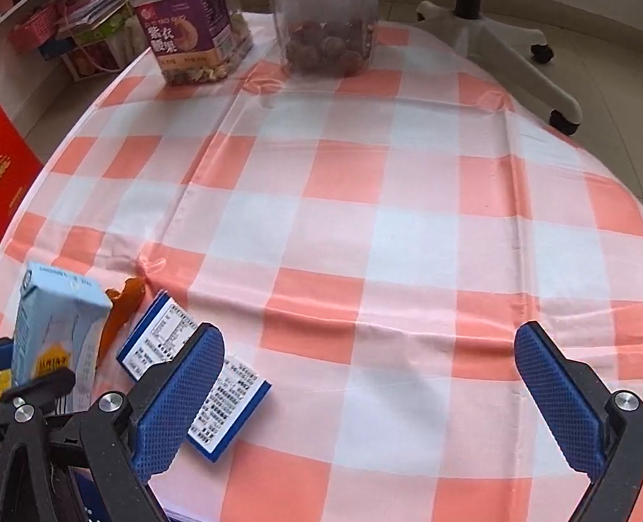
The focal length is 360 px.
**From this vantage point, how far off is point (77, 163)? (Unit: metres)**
0.330 m.

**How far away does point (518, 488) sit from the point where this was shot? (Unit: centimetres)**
14.3 cm.

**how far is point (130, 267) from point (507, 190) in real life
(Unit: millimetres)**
285 mm.

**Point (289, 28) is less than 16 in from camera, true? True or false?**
True.

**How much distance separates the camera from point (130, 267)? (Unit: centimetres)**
24.6 cm.

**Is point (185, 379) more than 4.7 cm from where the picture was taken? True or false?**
True.

